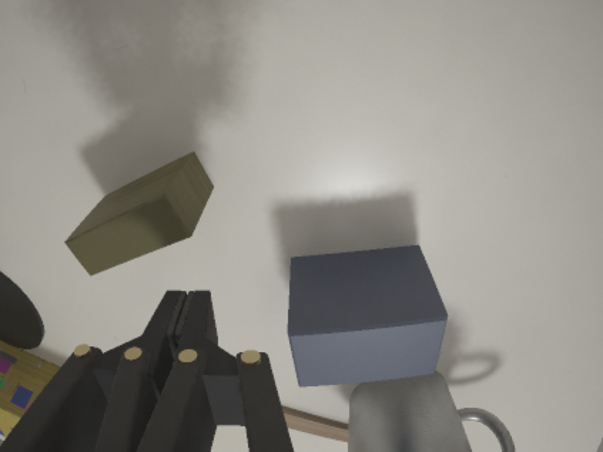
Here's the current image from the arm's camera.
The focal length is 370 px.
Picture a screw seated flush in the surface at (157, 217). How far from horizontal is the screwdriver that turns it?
90°
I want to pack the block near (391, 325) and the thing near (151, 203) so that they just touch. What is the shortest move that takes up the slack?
5.1 cm
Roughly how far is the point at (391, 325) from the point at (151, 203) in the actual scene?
9.9 cm
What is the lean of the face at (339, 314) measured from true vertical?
0°
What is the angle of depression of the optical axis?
58°
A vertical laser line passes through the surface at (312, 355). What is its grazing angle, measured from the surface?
90°
